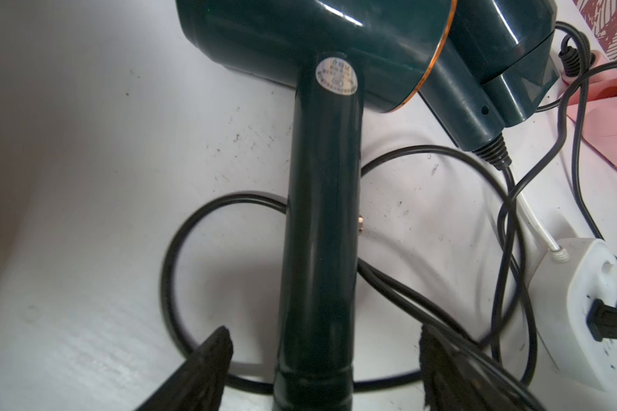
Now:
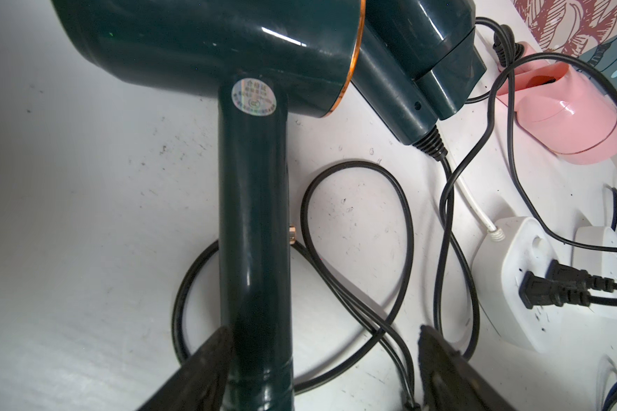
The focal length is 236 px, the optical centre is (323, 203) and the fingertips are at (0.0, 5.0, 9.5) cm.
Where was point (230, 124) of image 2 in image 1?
[312, 105]
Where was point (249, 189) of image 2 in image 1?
[322, 168]
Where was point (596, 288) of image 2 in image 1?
out of view
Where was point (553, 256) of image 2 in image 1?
out of view
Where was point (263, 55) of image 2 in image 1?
[352, 35]
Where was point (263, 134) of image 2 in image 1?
[342, 114]
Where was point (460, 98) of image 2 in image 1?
[531, 105]
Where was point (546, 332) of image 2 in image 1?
[616, 371]
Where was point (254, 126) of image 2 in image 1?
[334, 105]
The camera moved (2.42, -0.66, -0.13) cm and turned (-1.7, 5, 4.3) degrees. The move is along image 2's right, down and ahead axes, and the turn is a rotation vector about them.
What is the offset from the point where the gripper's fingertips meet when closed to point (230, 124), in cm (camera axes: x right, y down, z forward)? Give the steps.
Match in image 1: (312, 105)
Lens distortion: small
Corrected for the turn = (312, 105) rotated by (1.7, -5, -4.3) degrees = (283, 98)
Shift in x = 283 − 230 = 53 px
Pixels from centre = 283 − 323 = -40 px
Depth = (focal length × move right − pixels from centre × move ahead) ÷ shift = (236 × 2.42 − (-40) × (-0.13)) ÷ 53 = (571.12 − 5.2) ÷ 53 = 565.92 ÷ 53 = 10.7 cm
Right of the camera ≈ -4.2 cm
Down from the camera ≈ -3.4 cm
From the fingertips = (right, down, depth) − fingertips = (-4.2, -3.4, 10.7) − (0.0, 5.0, 9.5) = (-4.2, -8.4, 1.2) cm
Between the fingers? no
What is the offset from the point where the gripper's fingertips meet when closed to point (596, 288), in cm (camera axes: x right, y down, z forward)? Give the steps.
Match in image 1: out of view, so can't triangulate
Depth by eye ≈ 20.5 cm
Right of the camera ≈ 23.8 cm
Down from the camera ≈ 6.9 cm
From the fingertips = (right, down, depth) − fingertips = (23.8, 6.9, 20.5) − (0.0, 5.0, 9.5) = (23.8, 1.9, 11.0) cm
Between the fingers? no
